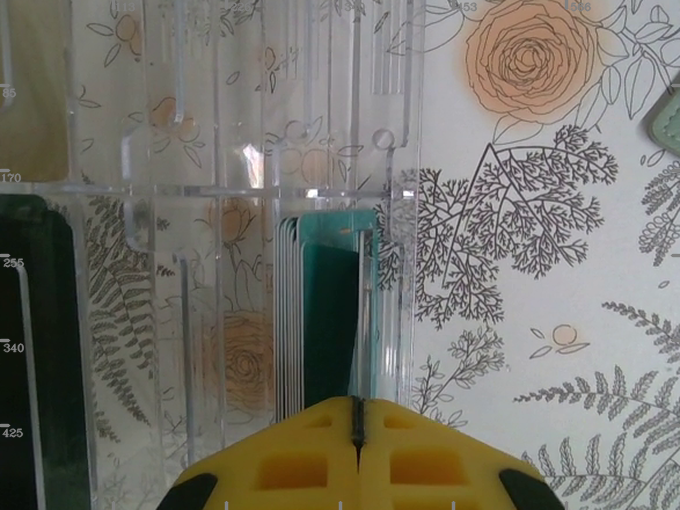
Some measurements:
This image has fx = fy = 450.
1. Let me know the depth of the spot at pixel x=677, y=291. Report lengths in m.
0.138
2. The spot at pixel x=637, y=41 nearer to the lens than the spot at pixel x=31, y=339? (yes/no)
No
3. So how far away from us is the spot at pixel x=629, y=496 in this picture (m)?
0.149
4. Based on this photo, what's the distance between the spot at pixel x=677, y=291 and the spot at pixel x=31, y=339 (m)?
0.178
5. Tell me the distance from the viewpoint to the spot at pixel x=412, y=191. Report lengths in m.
0.154
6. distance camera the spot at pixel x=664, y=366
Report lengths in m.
0.142
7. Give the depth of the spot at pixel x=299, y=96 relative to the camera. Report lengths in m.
0.159
